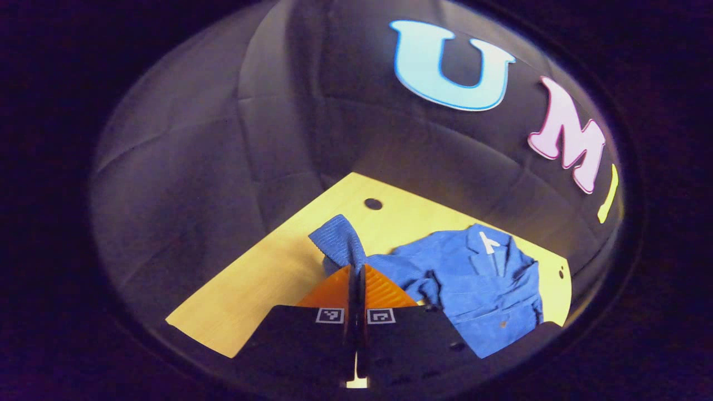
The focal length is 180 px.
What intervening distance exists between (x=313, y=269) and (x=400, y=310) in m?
0.252

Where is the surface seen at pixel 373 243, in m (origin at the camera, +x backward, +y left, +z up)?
(-0.359, -0.037, -0.087)

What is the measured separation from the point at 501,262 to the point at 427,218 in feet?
0.830

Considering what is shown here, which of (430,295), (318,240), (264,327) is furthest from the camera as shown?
(430,295)

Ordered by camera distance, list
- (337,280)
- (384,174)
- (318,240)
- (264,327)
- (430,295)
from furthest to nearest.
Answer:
(384,174), (430,295), (318,240), (337,280), (264,327)

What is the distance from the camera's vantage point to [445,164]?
0.441 metres

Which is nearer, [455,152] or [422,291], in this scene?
[422,291]

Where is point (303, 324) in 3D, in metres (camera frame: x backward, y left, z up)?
(-0.064, 0.025, -0.063)

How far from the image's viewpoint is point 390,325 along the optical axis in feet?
0.210

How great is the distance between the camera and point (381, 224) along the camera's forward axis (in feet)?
1.329

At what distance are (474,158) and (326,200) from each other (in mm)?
421

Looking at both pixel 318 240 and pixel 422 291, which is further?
pixel 422 291

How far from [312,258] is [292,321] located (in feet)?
0.852

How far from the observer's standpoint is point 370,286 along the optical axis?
0.359 feet

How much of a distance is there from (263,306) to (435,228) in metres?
0.425

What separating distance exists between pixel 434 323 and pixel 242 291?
314 mm

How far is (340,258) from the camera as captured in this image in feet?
0.526

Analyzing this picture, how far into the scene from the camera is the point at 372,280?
0.388 feet

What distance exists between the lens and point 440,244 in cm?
35.7

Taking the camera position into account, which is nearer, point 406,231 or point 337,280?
point 337,280

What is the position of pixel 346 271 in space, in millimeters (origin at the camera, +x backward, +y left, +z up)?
(-130, 7, -58)

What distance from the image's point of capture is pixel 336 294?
0.327 ft

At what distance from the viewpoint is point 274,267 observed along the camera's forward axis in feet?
0.944
